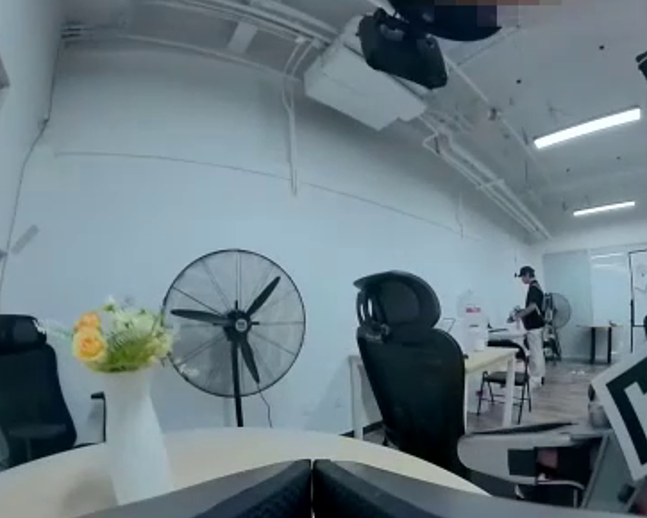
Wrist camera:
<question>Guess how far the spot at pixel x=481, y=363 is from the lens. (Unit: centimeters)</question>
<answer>About 148.2 centimeters from the camera.</answer>
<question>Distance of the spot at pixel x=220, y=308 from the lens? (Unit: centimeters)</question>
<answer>The depth is 132.8 centimeters.</answer>
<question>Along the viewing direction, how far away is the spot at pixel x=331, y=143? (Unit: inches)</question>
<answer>Estimated at 99.7 inches.</answer>
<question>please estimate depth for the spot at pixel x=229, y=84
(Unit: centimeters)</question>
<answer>Estimated at 202.6 centimeters.</answer>
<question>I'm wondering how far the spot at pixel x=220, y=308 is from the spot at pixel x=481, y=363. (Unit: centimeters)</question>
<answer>It's about 159.4 centimeters.</answer>
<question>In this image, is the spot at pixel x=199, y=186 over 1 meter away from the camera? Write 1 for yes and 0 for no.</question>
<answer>1</answer>
